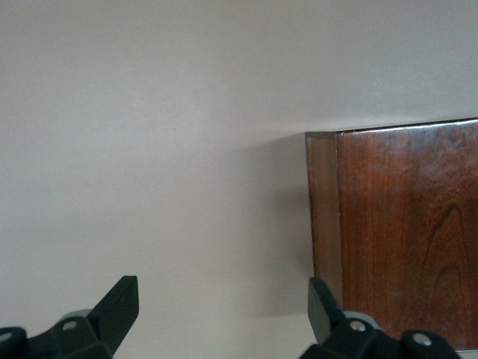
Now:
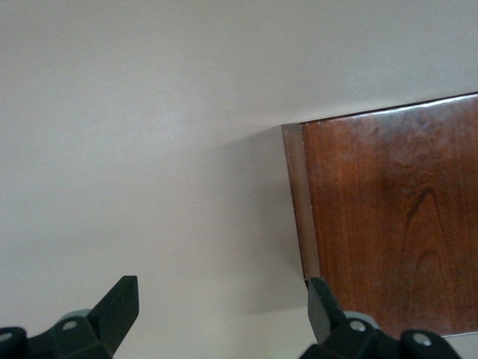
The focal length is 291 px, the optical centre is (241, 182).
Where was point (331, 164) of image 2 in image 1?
[362, 174]
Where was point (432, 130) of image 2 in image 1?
[462, 148]
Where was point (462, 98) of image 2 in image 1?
out of view
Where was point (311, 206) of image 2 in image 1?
[339, 214]
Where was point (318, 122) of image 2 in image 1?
[353, 132]
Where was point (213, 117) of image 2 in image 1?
[239, 119]
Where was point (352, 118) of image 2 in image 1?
[386, 131]
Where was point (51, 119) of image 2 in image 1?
[77, 109]
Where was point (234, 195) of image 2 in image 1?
[253, 198]
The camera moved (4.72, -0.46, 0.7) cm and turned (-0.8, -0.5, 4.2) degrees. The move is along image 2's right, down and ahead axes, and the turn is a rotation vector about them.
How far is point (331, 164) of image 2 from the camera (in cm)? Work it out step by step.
In image 1: (362, 174)
Lens distortion: small
Without the rotation = (362, 174) rotated by (0.8, 0.5, -4.2) degrees = (364, 161)
Shift in x = 364 - 331 = 33 px
Pixels from centre = 364 - 241 = 123 px
Depth = (focal length * move right - pixels from centre * move ahead) / shift = (291 * 4.72 - 123 * 0.7) / 33 = (1373.52 - 86.1) / 33 = 1287.42 / 33 = 39.0 cm
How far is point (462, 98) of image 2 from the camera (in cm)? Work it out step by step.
In image 1: out of view, so can't triangulate
Depth by eye ~ 36.4 cm
